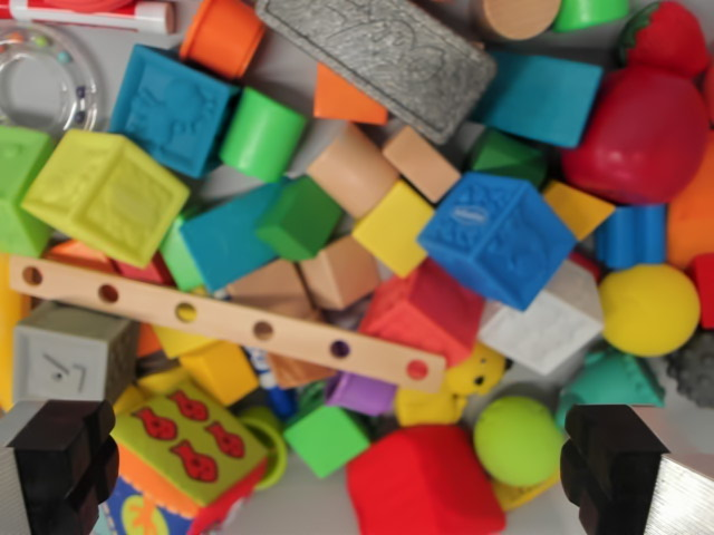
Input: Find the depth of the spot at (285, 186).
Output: 36.2 centimeters.
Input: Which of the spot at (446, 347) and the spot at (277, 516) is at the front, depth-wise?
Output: The spot at (446, 347).
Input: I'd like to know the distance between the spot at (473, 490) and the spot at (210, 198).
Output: 26.6 centimeters.
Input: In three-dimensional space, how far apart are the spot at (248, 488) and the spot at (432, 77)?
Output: 27.3 centimeters.
